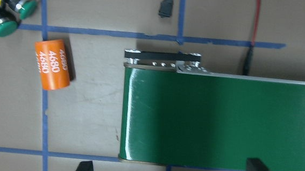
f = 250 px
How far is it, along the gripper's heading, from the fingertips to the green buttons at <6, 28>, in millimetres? 272 mm.
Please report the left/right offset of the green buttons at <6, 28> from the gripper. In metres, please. Left by 0.255 m.
